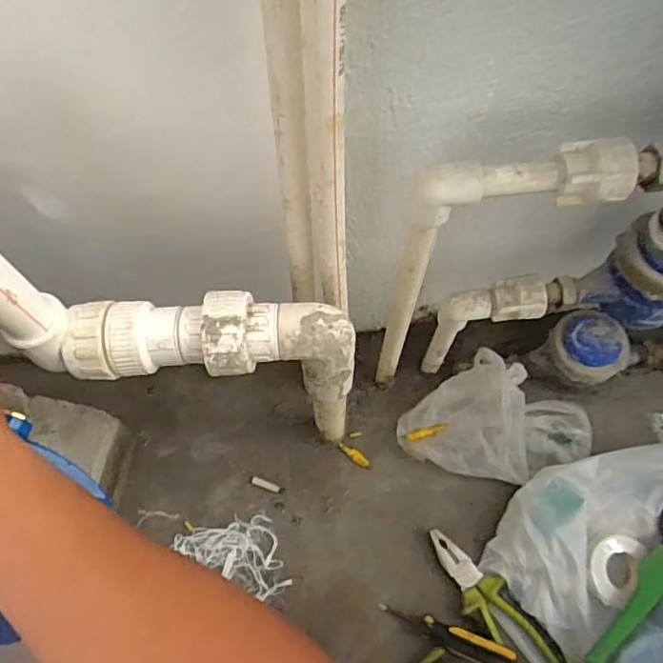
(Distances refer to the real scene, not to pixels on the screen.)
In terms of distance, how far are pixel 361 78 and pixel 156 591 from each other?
0.321 meters

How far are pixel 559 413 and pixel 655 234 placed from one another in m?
0.254

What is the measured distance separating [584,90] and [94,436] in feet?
1.777

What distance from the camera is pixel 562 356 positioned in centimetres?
67.9

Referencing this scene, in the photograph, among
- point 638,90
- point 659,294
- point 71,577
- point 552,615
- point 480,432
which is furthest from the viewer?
point 480,432

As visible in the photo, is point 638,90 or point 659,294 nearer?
point 638,90

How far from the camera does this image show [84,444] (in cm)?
58.6

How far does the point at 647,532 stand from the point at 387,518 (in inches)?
10.74

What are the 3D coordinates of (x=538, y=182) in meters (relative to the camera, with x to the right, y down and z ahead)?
(0.137, -0.098, 0.376)

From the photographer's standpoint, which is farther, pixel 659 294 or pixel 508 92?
pixel 659 294

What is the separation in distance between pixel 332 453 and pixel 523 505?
0.717ft

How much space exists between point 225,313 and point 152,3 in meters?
0.189

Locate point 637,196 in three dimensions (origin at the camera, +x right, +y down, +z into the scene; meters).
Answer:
(0.280, -0.123, 0.522)

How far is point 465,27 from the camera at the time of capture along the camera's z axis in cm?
34.5

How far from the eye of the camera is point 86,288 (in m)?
0.539

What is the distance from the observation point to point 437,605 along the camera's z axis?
23.51 inches

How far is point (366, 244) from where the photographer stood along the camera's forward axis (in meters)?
0.552

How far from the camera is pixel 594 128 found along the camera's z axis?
44.5 centimetres

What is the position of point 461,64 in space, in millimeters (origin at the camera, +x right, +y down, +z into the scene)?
(84, -173, 371)

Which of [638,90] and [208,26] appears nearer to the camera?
[208,26]

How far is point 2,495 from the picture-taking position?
282 mm

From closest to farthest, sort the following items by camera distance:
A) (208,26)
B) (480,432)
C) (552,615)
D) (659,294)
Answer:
(208,26) → (659,294) → (552,615) → (480,432)

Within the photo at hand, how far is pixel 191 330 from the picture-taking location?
39.9cm
